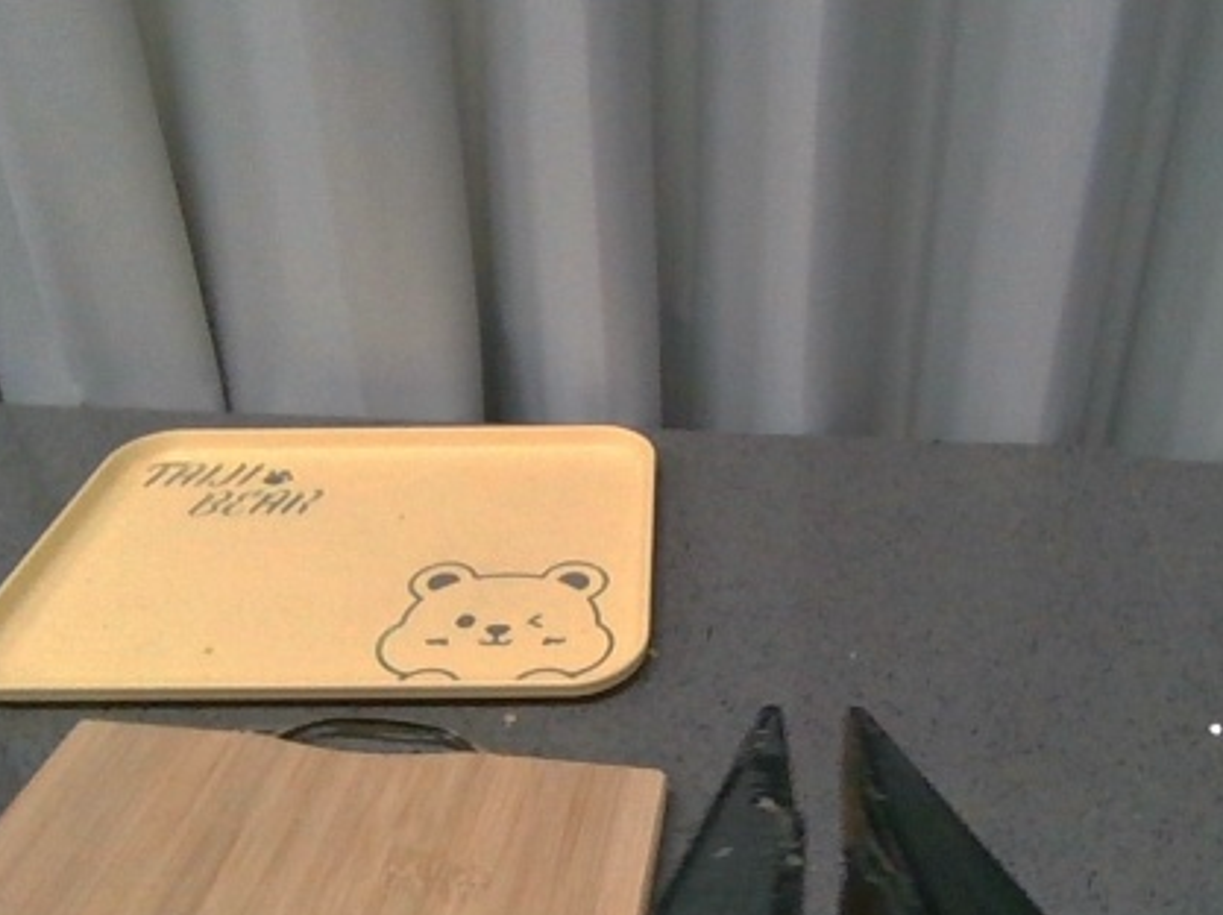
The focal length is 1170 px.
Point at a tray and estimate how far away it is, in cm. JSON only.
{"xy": [285, 561], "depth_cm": 60.1}
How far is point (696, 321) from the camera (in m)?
0.734
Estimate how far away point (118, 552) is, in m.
0.609
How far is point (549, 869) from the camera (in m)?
0.404
